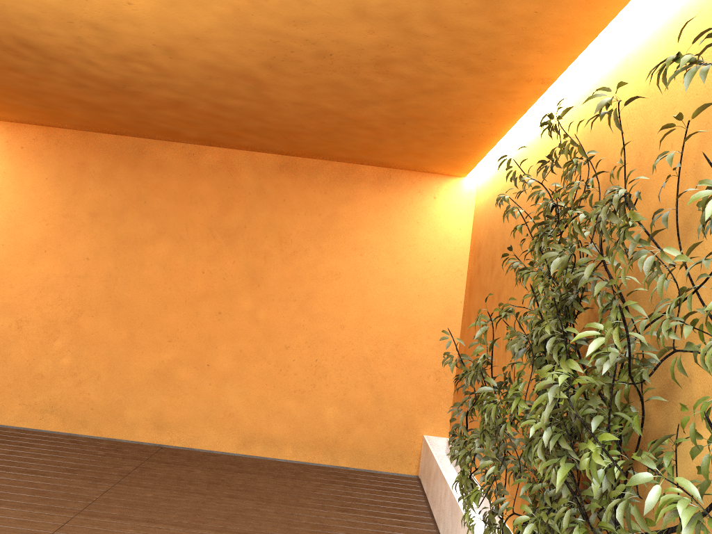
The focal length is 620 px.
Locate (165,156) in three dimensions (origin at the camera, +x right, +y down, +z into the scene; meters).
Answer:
(-1.92, -1.12, 6.21)

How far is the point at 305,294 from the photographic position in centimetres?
615

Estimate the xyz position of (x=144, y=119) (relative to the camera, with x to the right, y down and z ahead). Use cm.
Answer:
(-188, -130, 547)

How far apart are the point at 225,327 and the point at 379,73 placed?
132 inches

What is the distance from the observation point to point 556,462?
69.9 inches

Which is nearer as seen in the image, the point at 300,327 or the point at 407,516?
the point at 407,516

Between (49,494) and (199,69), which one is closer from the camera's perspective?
(199,69)

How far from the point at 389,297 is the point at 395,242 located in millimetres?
561

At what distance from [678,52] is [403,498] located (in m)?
4.57

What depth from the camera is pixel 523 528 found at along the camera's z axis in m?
2.13

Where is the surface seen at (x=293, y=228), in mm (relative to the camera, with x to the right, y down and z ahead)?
(-631, -387, 6183)

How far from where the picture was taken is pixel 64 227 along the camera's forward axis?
618 centimetres

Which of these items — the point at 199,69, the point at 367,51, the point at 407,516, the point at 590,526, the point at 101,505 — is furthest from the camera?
the point at 407,516

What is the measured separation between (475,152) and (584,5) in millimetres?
2615

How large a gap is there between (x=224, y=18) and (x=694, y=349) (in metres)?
2.64

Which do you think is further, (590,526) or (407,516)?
(407,516)

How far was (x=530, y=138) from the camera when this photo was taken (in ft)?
14.2

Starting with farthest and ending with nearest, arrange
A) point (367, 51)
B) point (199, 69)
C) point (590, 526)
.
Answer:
1. point (199, 69)
2. point (367, 51)
3. point (590, 526)

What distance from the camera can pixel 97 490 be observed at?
458 centimetres

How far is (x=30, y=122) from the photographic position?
611 cm

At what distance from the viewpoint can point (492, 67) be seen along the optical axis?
336 centimetres

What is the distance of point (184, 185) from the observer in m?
6.20

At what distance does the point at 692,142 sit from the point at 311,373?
14.9ft
